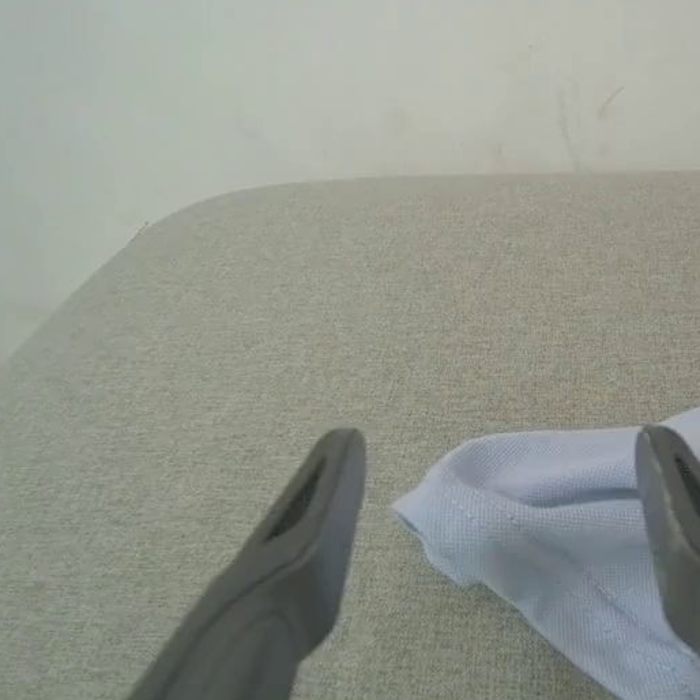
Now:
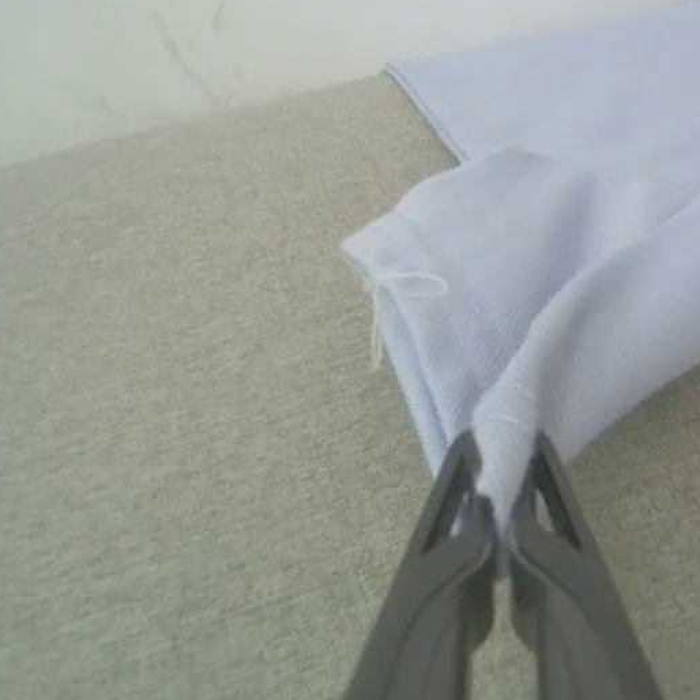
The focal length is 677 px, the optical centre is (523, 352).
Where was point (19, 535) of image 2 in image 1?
[409, 394]
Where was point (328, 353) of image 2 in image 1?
[641, 334]
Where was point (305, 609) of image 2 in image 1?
hidden
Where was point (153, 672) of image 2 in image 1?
hidden
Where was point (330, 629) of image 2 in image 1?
hidden
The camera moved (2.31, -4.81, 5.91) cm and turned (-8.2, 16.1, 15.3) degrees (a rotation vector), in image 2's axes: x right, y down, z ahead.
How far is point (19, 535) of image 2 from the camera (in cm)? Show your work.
Match in image 1: (409, 394)
Lens distortion: too large to triangulate
Depth: about 17.7 cm
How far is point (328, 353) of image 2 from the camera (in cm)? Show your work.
Match in image 1: (641, 334)
Lens distortion: small
Without the rotation = (641, 334) rotated by (8.2, -16.1, -15.3) degrees = (429, 232)
Disparity in y = 232 - 353 = -121 px
Pixels from centre = 232 - 352 = -120 px
Depth = (focal length * move down - pixels from centre * move ahead) / disparity = (677 * (-4.81) - (-120) * 5.91) / (-121) = (-3256.37 - (-709.2)) / (-121) = -2547.17 / (-121) = 21.1 cm
